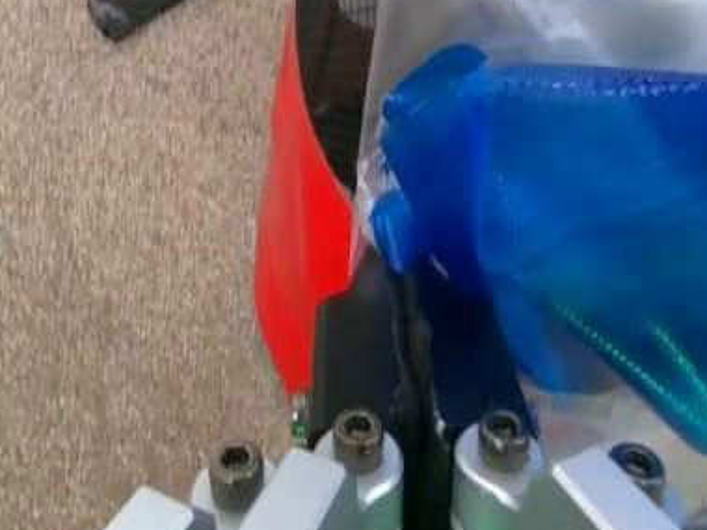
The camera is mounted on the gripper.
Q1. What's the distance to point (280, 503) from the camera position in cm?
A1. 7.5

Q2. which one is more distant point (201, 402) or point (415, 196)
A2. point (201, 402)

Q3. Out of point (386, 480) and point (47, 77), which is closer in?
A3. point (386, 480)

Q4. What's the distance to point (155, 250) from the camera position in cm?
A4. 32.4

